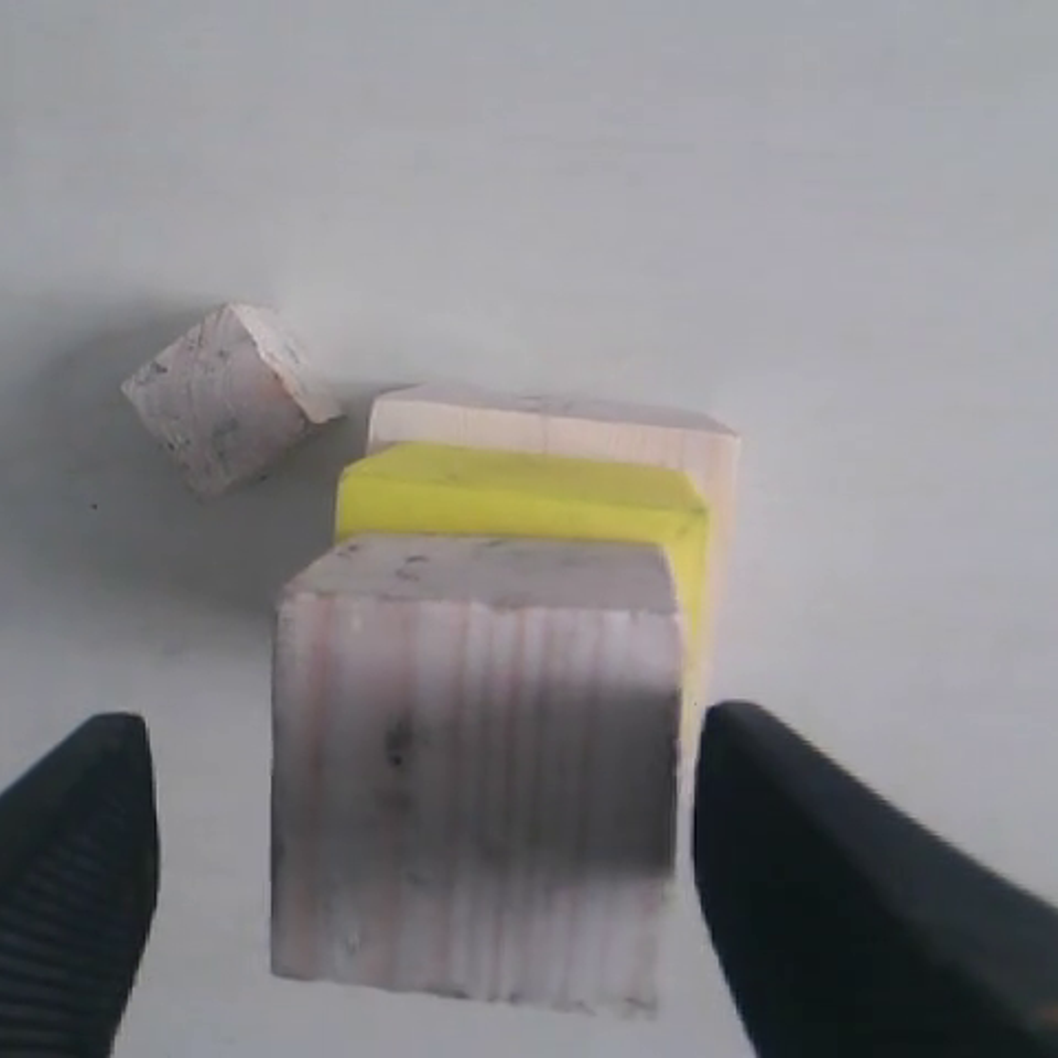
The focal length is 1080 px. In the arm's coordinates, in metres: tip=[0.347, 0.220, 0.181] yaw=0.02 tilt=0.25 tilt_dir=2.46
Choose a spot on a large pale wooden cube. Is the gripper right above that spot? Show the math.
Large pale wooden cube: at (474, 688)
Going straight down, the gripper lands at: (427, 778)
Offset right in the picture: about 0.005 m
Offset up in the picture: about 0.011 m
Picture right, in the arm's axes = (cos(yaw), sin(yaw)) = (cos(0.02), sin(0.02)) = (1.000, 0.020)
Picture up, in the arm's axes = (-sin(yaw), cos(yaw)) = (-0.020, 1.000)
Move = offset right * picture right + offset up * picture up = 0.005 * (1.000, 0.020) + 0.011 * (-0.020, 1.000) = (0.005, 0.011) m
New position = tip + move = (0.347, 0.220) + (0.005, 0.011) = (0.352, 0.231) m
Length of the move = sqrt(0.005^2 + 0.011^2) = 0.012 m
Lined up (within 0.02 m)? 0.012 < 0.02, so yes
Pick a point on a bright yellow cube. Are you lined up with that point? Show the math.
Bright yellow cube: at (441, 490)
Going straight down, the gripper lands at: (427, 778)
Offset right in the picture: about -0.008 m
Offset up in the picture: about 0.021 m
Picture right, in the arm's axes = (cos(yaw), sin(yaw)) = (cos(0.02), sin(0.02)) = (1.000, 0.020)
Picture up, in the arm's axes = (-sin(yaw), cos(yaw)) = (-0.020, 1.000)
Move = offset right * picture right + offset up * picture up = -0.008 * (1.000, 0.020) + 0.021 * (-0.020, 1.000) = (-0.008, 0.021) m
New position = tip + move = (0.347, 0.220) + (-0.008, 0.021) = (0.339, 0.241) m
Length of the move = sqrt((-0.008)^2 + 0.021^2) = 0.022 m
Lined up (within 0.02 m)? 0.022 >= 0.02, so no
